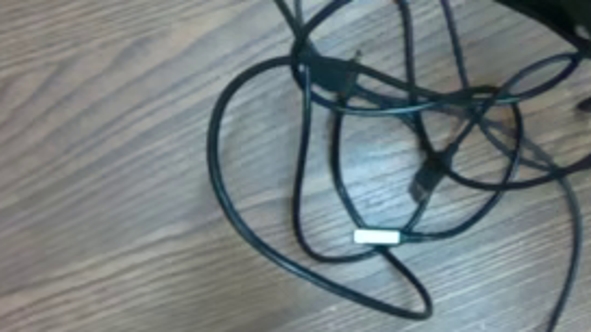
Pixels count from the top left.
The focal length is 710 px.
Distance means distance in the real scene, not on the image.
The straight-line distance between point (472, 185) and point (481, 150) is 2.4 centimeters.
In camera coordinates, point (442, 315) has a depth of 45.6 centimeters.
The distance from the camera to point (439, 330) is 45.6 centimeters.
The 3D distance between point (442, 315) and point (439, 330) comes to 1.0 centimeters.
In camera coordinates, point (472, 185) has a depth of 46.1 centimeters.
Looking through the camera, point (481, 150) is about 46.3 centimeters away.
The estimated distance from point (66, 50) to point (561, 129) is 32.4 centimeters.
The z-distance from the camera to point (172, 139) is 47.2 centimeters.
